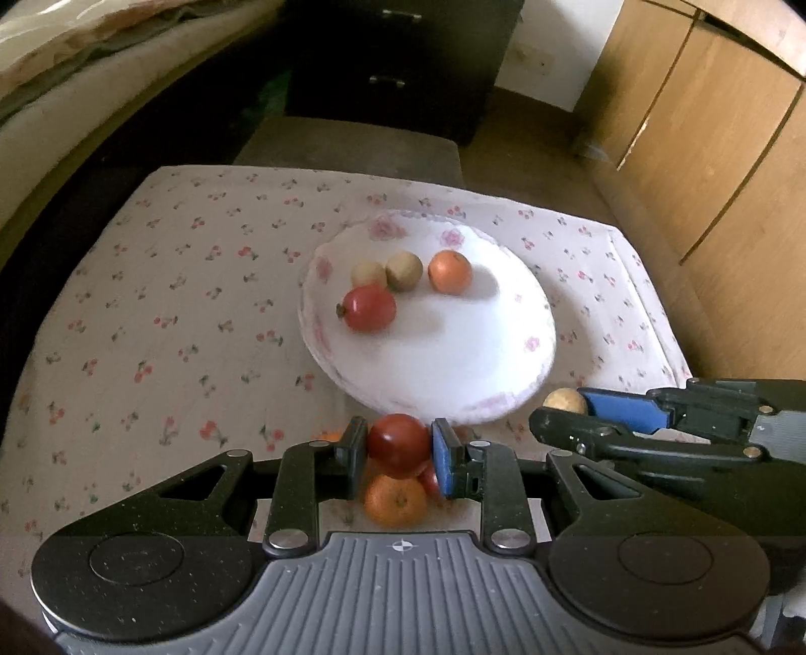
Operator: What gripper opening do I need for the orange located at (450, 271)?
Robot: About 1.4 in across.
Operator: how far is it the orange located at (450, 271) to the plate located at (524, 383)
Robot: Around 3.9 in, point to point.
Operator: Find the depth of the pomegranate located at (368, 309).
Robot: 9.6 in, roughly.
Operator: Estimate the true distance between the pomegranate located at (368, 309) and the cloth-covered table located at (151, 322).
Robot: Roughly 6.4 in.
